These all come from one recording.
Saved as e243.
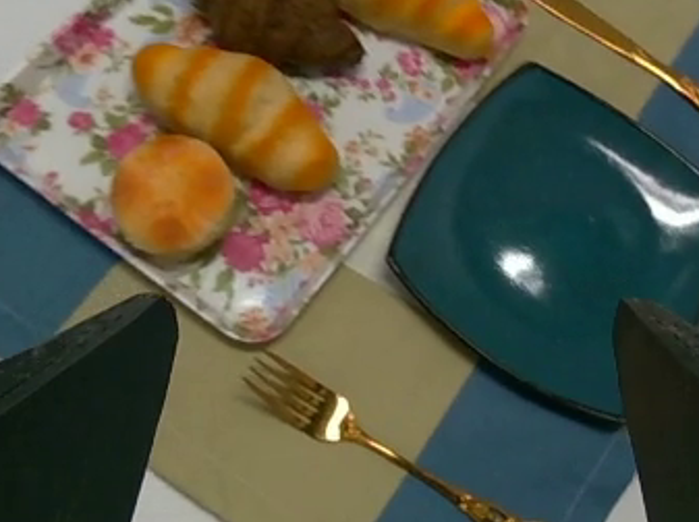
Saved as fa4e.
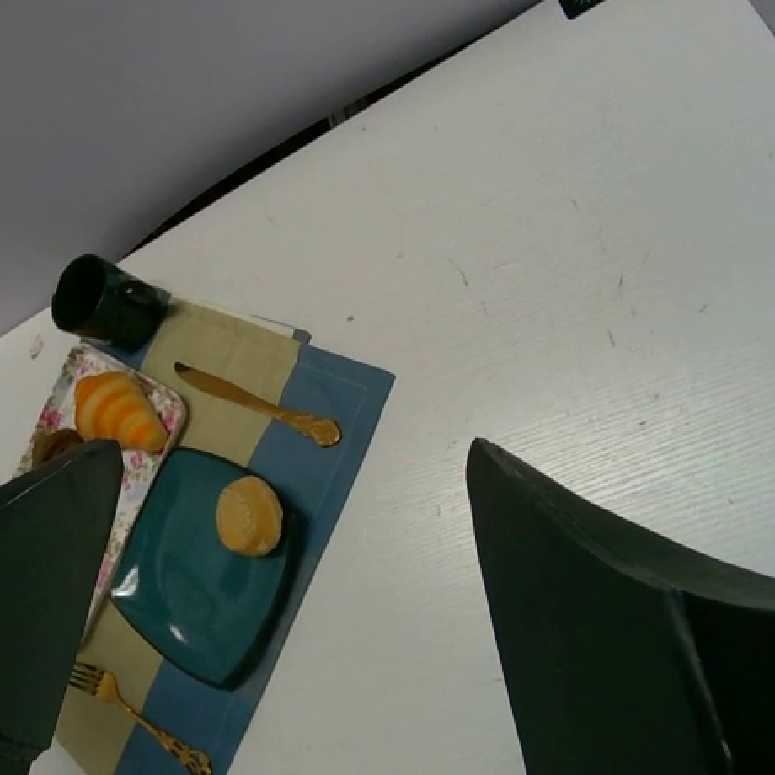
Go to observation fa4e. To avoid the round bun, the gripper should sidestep right.
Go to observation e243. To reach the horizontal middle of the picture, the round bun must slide right.
